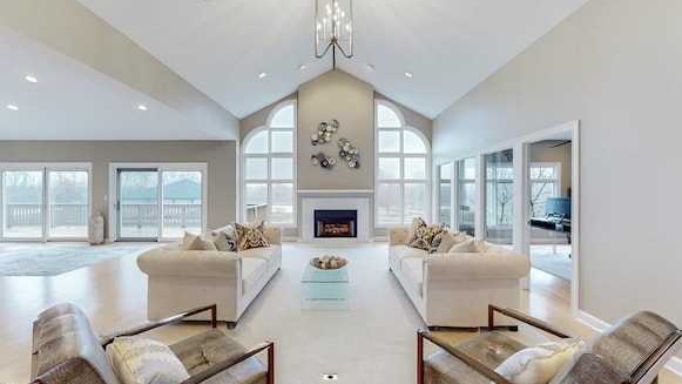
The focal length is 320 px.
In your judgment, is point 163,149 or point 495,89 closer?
point 495,89

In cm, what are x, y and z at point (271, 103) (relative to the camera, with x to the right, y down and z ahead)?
(-177, -225, 825)

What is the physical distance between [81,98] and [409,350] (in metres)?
6.64

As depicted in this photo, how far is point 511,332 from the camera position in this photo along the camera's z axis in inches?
124

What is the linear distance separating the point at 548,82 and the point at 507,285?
245 cm

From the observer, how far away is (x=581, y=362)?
1.22 meters

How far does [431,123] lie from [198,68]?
5.73 m

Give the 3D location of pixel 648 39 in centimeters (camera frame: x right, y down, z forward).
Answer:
(248, -123, 264)

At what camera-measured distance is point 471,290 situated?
10.3ft

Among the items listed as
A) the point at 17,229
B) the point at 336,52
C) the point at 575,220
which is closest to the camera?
the point at 575,220

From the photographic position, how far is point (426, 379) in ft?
6.27

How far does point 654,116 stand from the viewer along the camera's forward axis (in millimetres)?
2602

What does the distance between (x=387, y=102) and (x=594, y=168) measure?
5.70m

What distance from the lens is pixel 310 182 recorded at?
26.7 feet

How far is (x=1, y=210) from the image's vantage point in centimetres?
789

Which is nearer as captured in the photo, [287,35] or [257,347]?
[257,347]

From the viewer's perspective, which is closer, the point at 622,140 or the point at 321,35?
the point at 622,140

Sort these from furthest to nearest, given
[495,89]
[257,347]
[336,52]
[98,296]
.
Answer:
[336,52]
[495,89]
[98,296]
[257,347]

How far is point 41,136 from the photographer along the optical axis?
770 cm

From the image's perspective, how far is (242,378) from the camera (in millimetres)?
1692

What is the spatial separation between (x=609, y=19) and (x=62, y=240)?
11.0 m

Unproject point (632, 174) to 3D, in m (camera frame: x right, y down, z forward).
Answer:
(2.50, -0.15, 2.81)

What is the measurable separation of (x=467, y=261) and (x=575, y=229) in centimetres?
139
